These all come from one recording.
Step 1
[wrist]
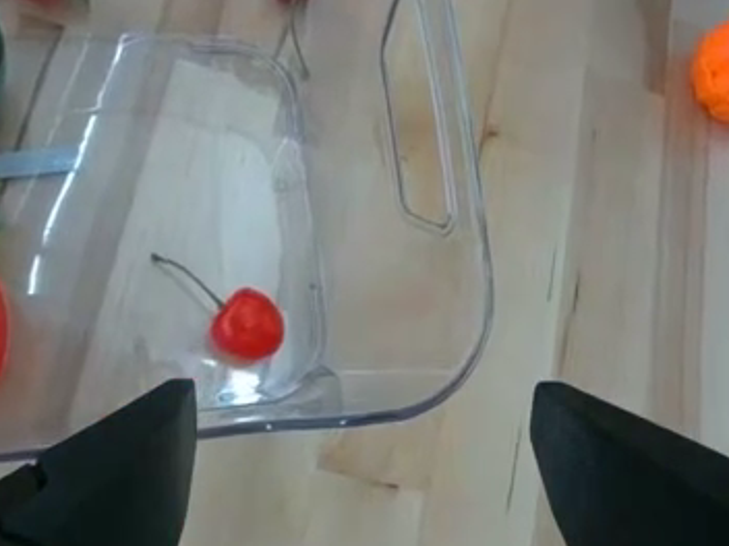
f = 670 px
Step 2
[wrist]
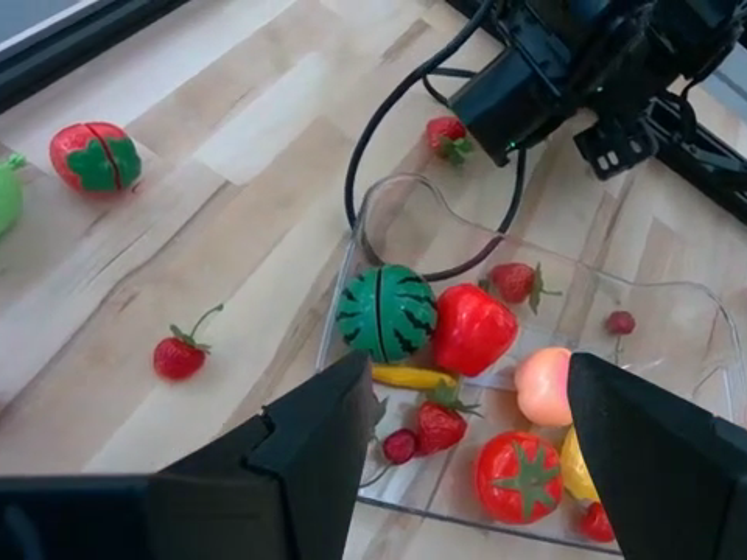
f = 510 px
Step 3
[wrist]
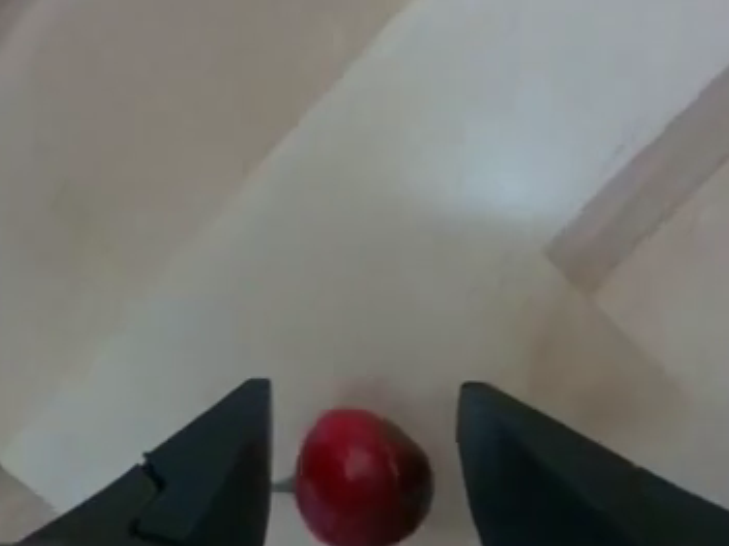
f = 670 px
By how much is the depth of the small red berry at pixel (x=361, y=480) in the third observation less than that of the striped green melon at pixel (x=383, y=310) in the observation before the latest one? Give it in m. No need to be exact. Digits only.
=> 0.18
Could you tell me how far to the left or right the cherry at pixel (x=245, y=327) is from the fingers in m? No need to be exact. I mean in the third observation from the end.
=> left 0.03
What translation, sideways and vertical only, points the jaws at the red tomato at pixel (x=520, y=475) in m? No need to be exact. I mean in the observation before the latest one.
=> right 0.04 / down 0.15
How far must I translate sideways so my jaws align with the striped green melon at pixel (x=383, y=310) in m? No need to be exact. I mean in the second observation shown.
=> left 0.03
